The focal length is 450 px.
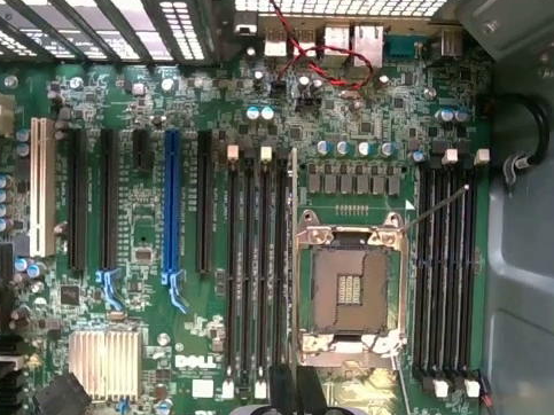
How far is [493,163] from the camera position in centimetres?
30.1

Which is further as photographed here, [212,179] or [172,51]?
[212,179]

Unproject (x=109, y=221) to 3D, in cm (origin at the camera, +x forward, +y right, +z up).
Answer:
(28.4, -10.7, -0.9)

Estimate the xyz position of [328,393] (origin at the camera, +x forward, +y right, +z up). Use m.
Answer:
(0.300, 0.034, -0.124)

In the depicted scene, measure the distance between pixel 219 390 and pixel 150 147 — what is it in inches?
6.54

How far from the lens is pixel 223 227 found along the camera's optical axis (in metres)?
0.293

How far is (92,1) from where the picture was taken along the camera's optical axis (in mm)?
198

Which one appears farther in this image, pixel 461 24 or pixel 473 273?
pixel 473 273

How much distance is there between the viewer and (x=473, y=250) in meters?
0.300

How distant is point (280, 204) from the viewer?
0.962 feet

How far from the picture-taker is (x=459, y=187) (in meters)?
0.301

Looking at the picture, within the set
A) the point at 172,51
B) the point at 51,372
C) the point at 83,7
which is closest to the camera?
the point at 83,7

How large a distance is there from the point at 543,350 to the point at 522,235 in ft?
0.219

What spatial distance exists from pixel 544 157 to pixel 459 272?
0.089 meters

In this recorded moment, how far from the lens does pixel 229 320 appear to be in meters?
0.292

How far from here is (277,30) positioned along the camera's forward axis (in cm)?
27.4

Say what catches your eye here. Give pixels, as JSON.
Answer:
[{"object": "ram", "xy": [293, 273]}]

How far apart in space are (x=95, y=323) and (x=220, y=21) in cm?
20.6
